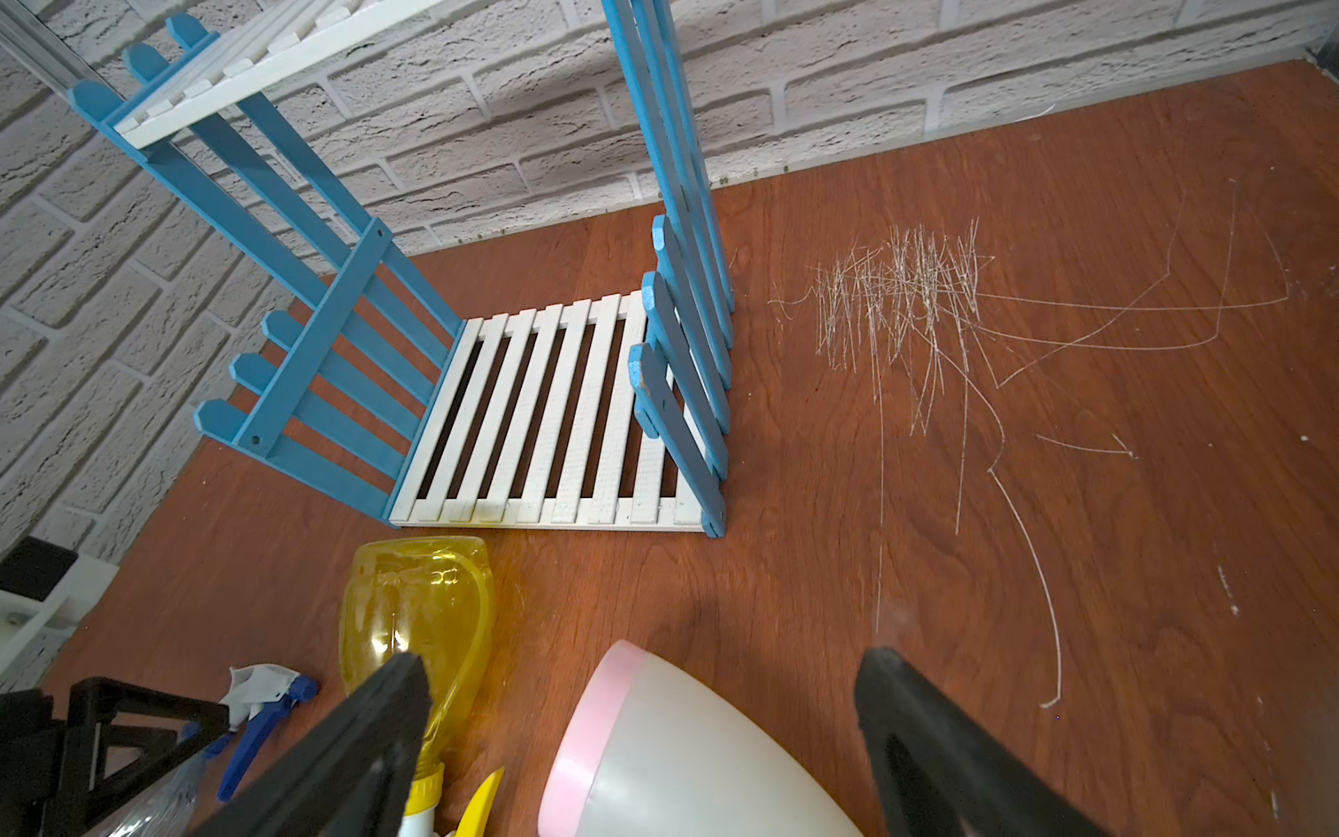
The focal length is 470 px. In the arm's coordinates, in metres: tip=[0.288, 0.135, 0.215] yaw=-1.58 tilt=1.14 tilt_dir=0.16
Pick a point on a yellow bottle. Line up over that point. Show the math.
Yellow bottle: pixel (420, 582)
Going straight down, the gripper lands at: (766, 743)
Gap right in the picture ≈ -0.194 m
Gap up in the picture ≈ 0.079 m
Picture right, in the arm's axes = (cos(yaw), sin(yaw)) = (cos(-1.58), sin(-1.58)) = (-0.009, -1.000)
Picture up, in the arm's axes = (-sin(yaw), cos(yaw)) = (1.000, -0.009)
Move = gap right · picture right + gap up · picture up = -0.194 · (-0.009, -1.000) + 0.079 · (1.000, -0.009) = (0.081, 0.193) m
Goal = tip + move = (0.288, 0.135) + (0.081, 0.193) = (0.369, 0.328) m
Length of the move = √(0.081² + 0.193²) = 0.209 m
Lined up already (within 0.02 m)? 0.209 ≥ 0.02, so no
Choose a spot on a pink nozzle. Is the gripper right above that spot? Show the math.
Pink nozzle: pixel (588, 734)
Going straight down, the gripper lands at: (766, 743)
Gap right in the picture ≈ -0.069 m
Gap up in the picture ≈ 0.002 m
Picture right, in the arm's axes = (cos(yaw), sin(yaw)) = (cos(-1.58), sin(-1.58)) = (-0.009, -1.000)
Picture up, in the arm's axes = (-sin(yaw), cos(yaw)) = (1.000, -0.009)
Move = gap right · picture right + gap up · picture up = -0.069 · (-0.009, -1.000) + 0.002 · (1.000, -0.009) = (0.003, 0.069) m
Goal = tip + move = (0.288, 0.135) + (0.003, 0.069) = (0.291, 0.204) m
Length of the move = √(0.003² + 0.069²) = 0.069 m
Lined up (within 0.02 m)? 0.069 ≥ 0.02, so no
